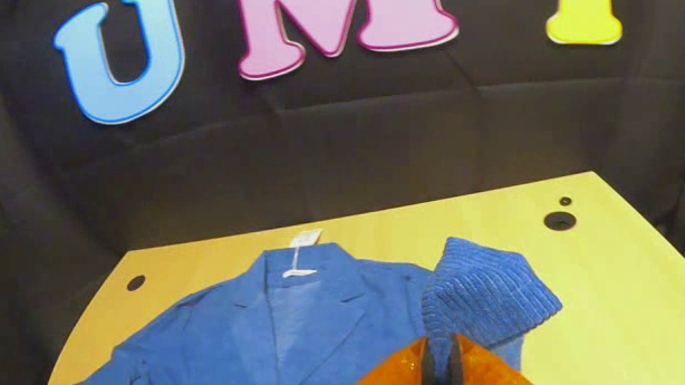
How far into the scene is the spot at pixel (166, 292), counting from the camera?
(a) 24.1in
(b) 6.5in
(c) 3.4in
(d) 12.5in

(a)

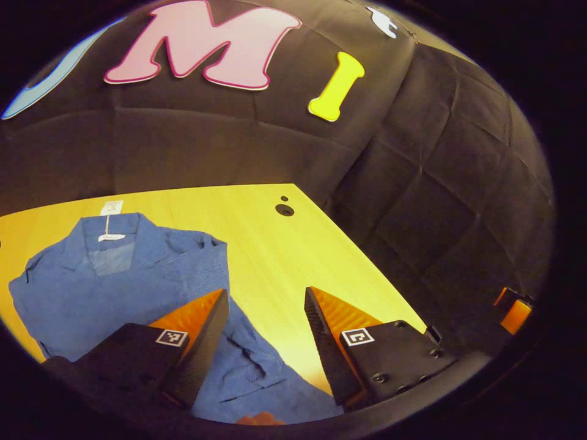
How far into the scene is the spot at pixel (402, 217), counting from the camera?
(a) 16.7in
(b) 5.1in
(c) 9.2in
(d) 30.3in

(d)

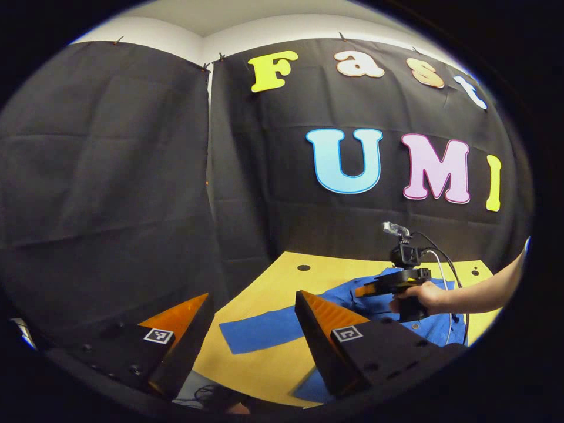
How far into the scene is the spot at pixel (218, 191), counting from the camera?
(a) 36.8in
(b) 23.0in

(a)

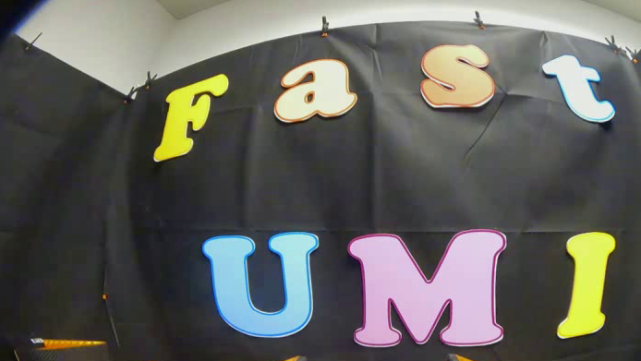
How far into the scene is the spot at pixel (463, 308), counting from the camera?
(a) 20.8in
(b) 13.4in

(a)

